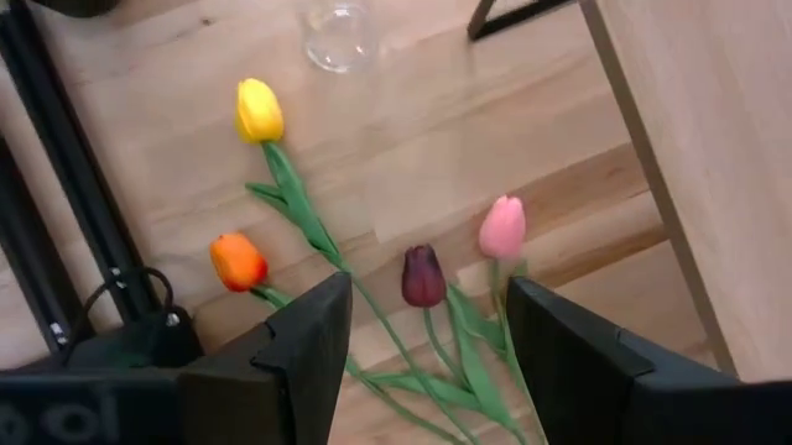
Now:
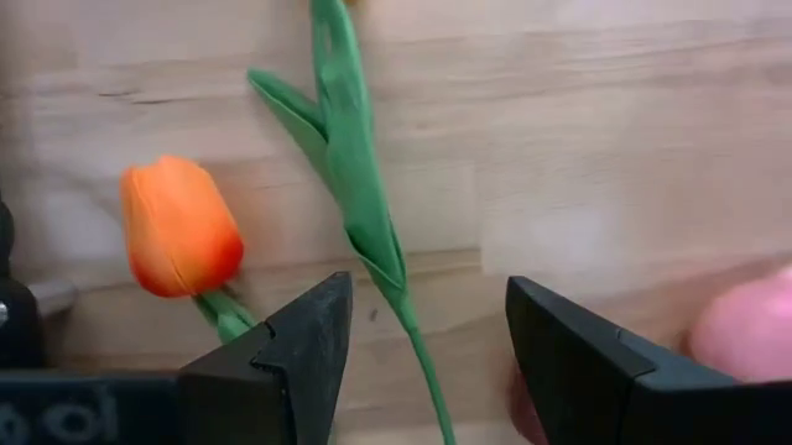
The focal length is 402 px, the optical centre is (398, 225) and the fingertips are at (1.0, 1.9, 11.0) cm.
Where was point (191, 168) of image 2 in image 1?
[237, 236]
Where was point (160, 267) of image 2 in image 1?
[237, 280]
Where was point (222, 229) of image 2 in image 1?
[256, 258]
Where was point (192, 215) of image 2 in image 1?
[242, 255]
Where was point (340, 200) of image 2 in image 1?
[301, 228]
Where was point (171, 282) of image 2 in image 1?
[243, 285]
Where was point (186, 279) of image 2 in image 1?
[249, 282]
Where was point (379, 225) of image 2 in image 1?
[320, 234]
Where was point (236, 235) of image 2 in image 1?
[263, 259]
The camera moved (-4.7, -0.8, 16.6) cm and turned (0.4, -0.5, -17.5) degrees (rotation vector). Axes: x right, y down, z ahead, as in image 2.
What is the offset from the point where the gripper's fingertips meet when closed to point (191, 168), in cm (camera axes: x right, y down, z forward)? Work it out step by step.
Same point in image 1: (237, 236)
Lens distortion: small
With the camera's turn undone = (237, 236) rotated by (-0.4, 0.5, 17.5) degrees = (245, 191)
Disparity in x = 245 - 191 = 54 px
Pixels from centre = 245 - 398 = -153 px
Depth = (focal length · move right - pixels from centre · move ahead) / disparity = (402 · (-4.7) - (-153) · 16.6) / 54 = (-1889.4 - (-2539.8)) / 54 = 650.4 / 54 = 12.0 cm
Right of the camera = (x - centre x) · depth / focal length = (191 - 398) · 12.0 / 402 = -6.2 cm
Down from the camera = (y - centre y) · depth / focal length = (168 - 225) · 12.0 / 402 = -1.7 cm
From the fingertips = (right, down, depth) - fingertips = (-6.2, -1.7, 12.0) - (1.0, 1.9, 11.0) = (-7.2, -3.6, 1.0) cm
Between the fingers? no
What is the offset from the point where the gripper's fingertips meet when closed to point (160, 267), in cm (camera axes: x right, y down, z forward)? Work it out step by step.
Same point in image 1: (237, 280)
Lens distortion: small
With the camera's turn undone = (237, 280) rotated by (-0.4, 0.5, 17.5) degrees = (231, 232)
Disparity in x = 231 - 160 = 71 px
Pixels from centre = 231 - 398 = -167 px
Depth = (focal length · move right - pixels from centre · move ahead) / disparity = (402 · (-4.7) - (-167) · 16.6) / 71 = (-1889.4 - (-2772.2)) / 71 = 882.8 / 71 = 12.4 cm
Right of the camera = (x - centre x) · depth / focal length = (160 - 398) · 12.4 / 402 = -7.3 cm
Down from the camera = (y - centre y) · depth / focal length = (267 - 225) · 12.4 / 402 = 1.3 cm
From the fingertips = (right, down, depth) - fingertips = (-7.3, 1.3, 12.4) - (1.0, 1.9, 11.0) = (-8.3, -0.6, 1.4) cm
Between the fingers? no
